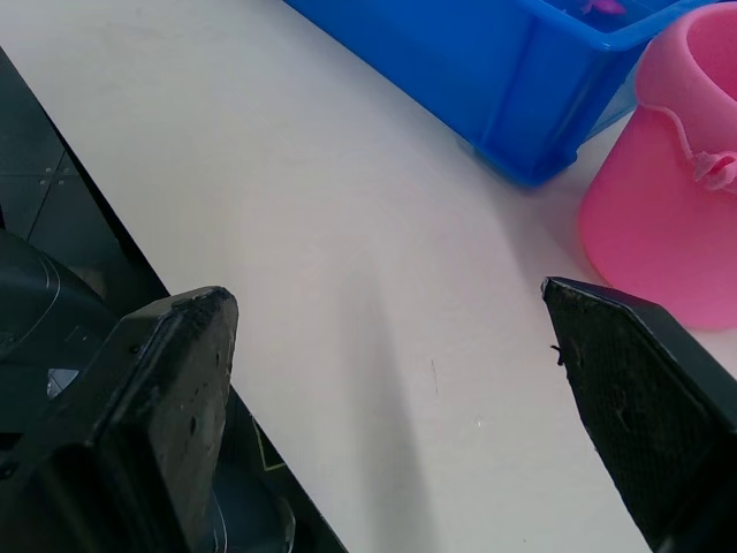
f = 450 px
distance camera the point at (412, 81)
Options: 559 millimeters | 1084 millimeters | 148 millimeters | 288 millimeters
288 millimeters
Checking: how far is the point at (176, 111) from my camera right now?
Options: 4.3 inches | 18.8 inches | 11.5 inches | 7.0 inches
11.5 inches
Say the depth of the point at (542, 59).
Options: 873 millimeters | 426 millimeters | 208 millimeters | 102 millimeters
208 millimeters
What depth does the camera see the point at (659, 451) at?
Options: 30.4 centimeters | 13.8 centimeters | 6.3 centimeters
6.3 centimeters
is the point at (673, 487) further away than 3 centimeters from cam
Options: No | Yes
Yes
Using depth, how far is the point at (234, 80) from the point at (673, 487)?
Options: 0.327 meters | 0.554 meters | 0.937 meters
0.327 meters
